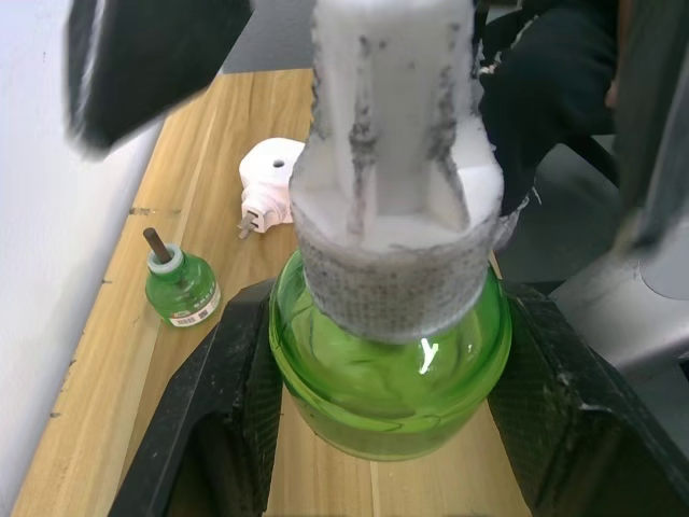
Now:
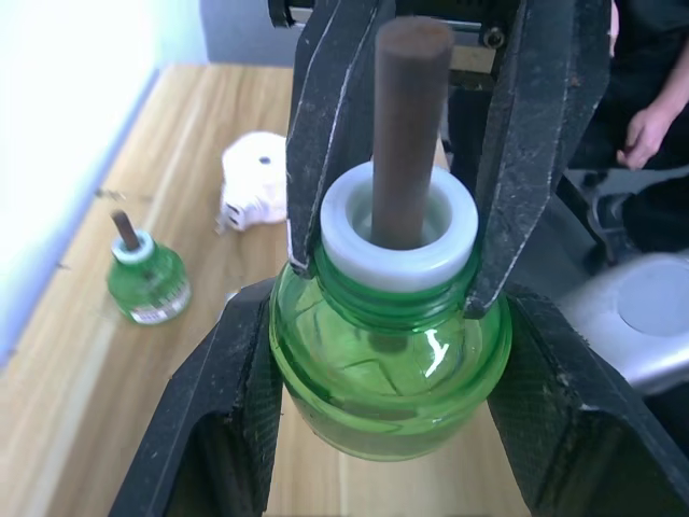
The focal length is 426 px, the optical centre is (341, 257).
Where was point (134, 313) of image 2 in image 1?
[172, 319]
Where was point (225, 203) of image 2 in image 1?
[245, 208]
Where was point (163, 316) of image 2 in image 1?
[197, 319]
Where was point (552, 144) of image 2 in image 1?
moved
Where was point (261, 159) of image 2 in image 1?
[275, 164]
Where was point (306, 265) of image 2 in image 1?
moved
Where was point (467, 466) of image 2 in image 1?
[490, 439]
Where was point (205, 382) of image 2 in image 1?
on the gripper
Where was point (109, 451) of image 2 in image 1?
hidden
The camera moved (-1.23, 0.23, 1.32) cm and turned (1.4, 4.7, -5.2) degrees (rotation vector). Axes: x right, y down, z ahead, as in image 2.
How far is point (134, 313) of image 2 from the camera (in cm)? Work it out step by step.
Match in image 1: (172, 319)
Lens distortion: small
Corrected for the turn = (172, 319) rotated by (-1.4, -4.7, 5.2) degrees = (124, 314)
Shift in x = 124 - 134 = -10 px
Pixels from centre = 124 - 341 = -217 px
Depth = (focal length · move right - pixels from centre · move ahead) / shift = (426 · (-1.23) - (-217) · 1.32) / (-10) = (-523.98 - (-286.44)) / (-10) = -237.54 / (-10) = 23.8 cm
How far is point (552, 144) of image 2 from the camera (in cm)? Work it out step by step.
Match in image 1: it moved, so can't triangulate
Depth by eye ≈ 6.6 cm
